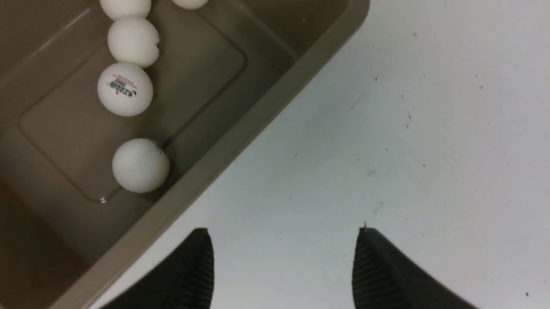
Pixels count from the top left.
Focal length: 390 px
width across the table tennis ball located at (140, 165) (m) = 0.038
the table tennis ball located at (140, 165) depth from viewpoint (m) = 0.274
